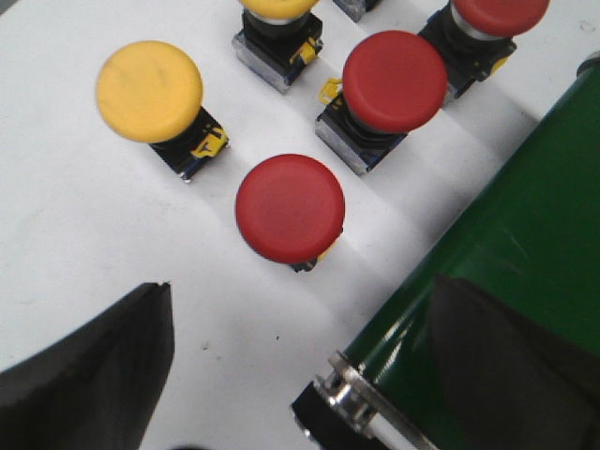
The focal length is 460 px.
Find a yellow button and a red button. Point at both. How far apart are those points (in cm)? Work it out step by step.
Yellow button: at (148, 89), depth: about 16.5 cm
Red button: at (291, 208), depth: about 15.6 cm
Offset in the image plane: about 6.6 cm
Depth offset = 16.5 - 15.6 = 0.9 cm
Total distance = sqrt(offset in the image plane^2 + depth offset^2) = sqrt(6.6^2 + 0.9^2) = 6.7 cm
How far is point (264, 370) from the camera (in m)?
0.218
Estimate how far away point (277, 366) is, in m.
0.219
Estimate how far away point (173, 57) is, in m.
0.168
